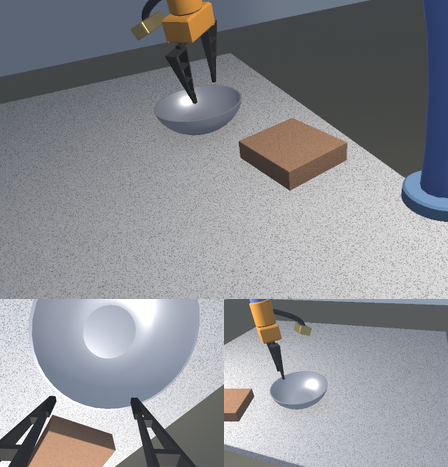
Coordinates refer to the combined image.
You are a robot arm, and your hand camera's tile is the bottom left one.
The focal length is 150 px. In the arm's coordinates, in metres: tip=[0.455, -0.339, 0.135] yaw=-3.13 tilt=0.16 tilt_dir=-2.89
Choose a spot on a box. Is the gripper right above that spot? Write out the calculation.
Box: at (70, 447)
Spot straight below the gripper: (88, 364)
Offset right in the picture ≈ -0.035 m
Offset up in the picture ≈ -0.135 m
Picture right, in the arm's axes = (cos(yaw), sin(yaw)) = (cos(-3.13), sin(-3.13)) = (-1.000, -0.012)
Picture up, in the arm's axes = (-sin(yaw), cos(yaw)) = (0.012, -1.000)
Move = offset right × picture right + offset up × picture up = -0.035 × (-1.000, -0.012) + (-0.135) × (0.012, -1.000) = (0.033, 0.135) m
New position = tip + move = (0.455, -0.339) + (0.033, 0.135) = (0.488, -0.204) m
Length of the move = √(0.033² + 0.135²) = 0.139 m
Lined up (within 0.02 m)? 0.139 ≥ 0.02, so no
